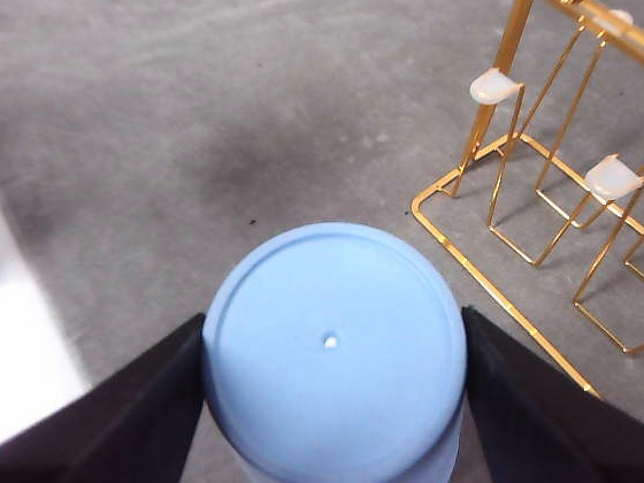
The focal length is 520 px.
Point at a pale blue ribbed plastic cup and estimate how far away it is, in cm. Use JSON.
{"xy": [335, 355], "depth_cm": 10.6}
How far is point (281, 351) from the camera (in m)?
0.108
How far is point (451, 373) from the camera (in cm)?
10.3
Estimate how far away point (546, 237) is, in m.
0.393
